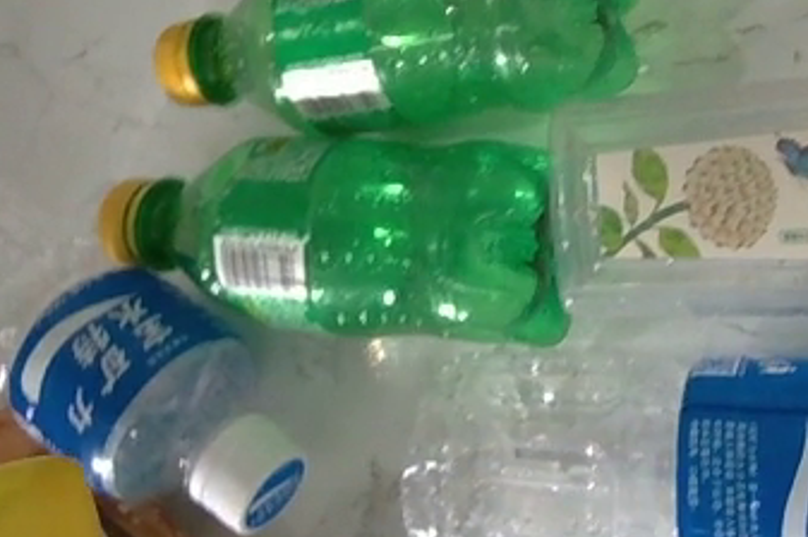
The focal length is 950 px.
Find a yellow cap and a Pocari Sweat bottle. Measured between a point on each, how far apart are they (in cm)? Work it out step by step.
Yellow cap: at (171, 56), depth ≈ 31.5 cm
Pocari Sweat bottle: at (128, 379), depth ≈ 28.0 cm
Gap in the image plane ≈ 10.0 cm
Depth gap = 31.5 - 28.0 = 3.5 cm
Total distance = √(gap in the image plane² + depth gap²) = √(10.0² + 3.5²) = 10.6 cm
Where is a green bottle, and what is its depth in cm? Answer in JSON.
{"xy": [384, 32], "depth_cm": 26.9}
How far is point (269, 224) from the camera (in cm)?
26.8
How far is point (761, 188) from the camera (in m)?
0.22
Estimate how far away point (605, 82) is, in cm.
27.2
